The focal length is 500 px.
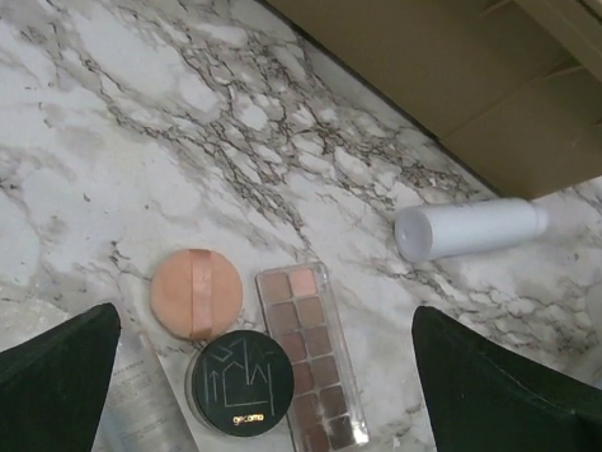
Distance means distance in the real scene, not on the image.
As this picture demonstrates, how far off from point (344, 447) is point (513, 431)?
0.270m

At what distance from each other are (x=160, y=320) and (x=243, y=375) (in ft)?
0.197

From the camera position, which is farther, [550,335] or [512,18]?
[550,335]

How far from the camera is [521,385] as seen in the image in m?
0.087

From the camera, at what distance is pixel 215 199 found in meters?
0.349

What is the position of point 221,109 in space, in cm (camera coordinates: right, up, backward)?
(-5.9, 8.6, -37.5)

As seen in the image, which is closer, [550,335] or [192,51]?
[192,51]

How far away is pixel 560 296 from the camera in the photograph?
47.9cm

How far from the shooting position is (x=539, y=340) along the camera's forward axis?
447 millimetres

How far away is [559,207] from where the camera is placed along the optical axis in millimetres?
520

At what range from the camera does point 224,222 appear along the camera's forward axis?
34.6 centimetres

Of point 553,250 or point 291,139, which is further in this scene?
point 553,250

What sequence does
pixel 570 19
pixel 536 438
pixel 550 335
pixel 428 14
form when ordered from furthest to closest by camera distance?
pixel 550 335 > pixel 428 14 > pixel 570 19 > pixel 536 438

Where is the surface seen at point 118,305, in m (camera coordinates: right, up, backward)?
(-0.111, -0.048, -0.298)

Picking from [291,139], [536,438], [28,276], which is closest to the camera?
[536,438]

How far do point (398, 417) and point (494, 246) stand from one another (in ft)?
0.541

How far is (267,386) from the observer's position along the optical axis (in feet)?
0.965

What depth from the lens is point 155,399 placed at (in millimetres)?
254

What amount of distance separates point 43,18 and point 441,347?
34.1 cm

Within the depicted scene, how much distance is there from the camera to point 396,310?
0.388m

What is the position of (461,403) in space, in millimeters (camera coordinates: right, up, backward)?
(36, -39, -109)

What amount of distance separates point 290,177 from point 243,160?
0.126ft

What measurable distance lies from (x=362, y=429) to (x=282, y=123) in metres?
0.236
